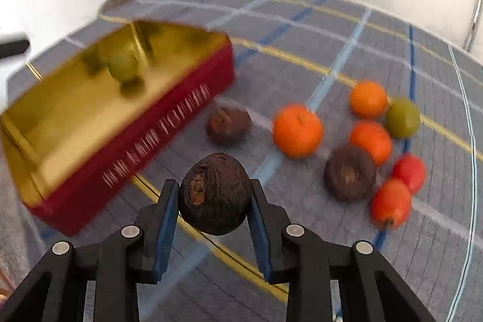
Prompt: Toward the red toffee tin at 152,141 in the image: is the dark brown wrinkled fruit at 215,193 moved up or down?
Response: Up.

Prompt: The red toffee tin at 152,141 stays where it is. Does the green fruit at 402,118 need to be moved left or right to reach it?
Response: Left.

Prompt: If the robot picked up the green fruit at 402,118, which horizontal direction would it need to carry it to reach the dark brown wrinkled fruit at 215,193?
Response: Left.

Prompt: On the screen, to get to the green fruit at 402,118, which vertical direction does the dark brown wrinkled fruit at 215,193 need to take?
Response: Up.

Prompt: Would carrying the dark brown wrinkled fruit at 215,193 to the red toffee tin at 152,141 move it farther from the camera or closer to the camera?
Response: Farther.

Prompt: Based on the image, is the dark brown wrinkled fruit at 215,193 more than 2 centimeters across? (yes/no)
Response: Yes.

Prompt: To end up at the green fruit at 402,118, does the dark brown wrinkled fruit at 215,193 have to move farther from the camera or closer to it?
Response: Farther.

